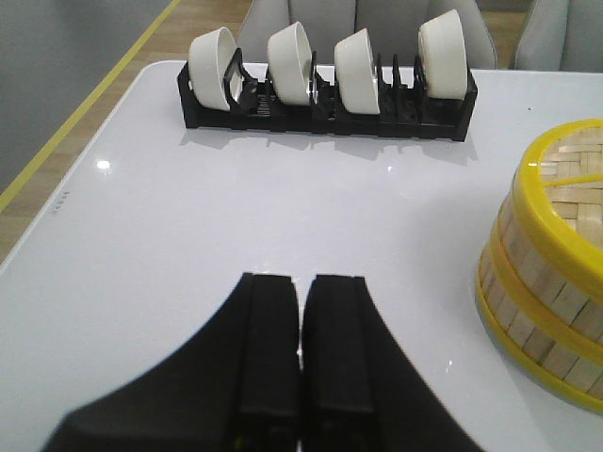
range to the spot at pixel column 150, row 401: 0.067 m
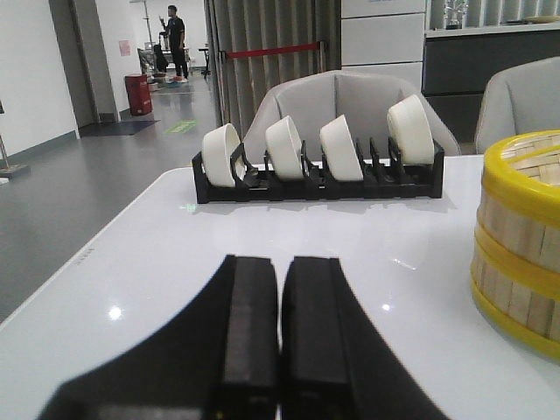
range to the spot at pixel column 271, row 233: 0.606 m
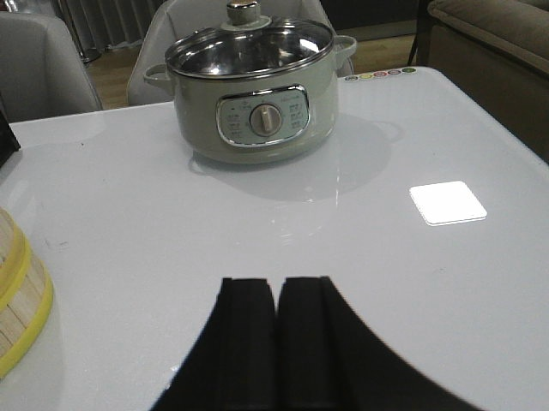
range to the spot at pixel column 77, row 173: 0.640 m
